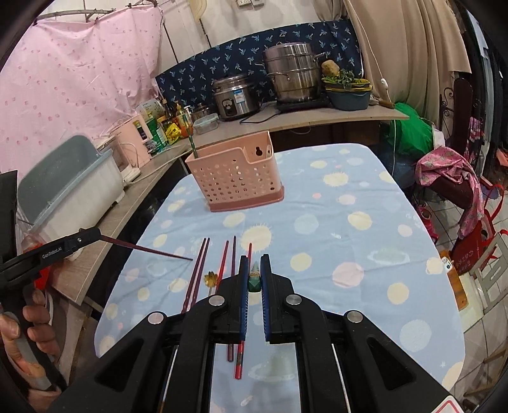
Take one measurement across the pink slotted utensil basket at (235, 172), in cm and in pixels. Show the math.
Physical size ≈ 16.1 cm
Opposite edges: (225, 141), (243, 208)
Size in pixels = √((243 - 225)² + (208 - 141)²) = 69 px
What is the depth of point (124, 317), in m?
0.30
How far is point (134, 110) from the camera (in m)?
1.00
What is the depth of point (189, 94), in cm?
121.3
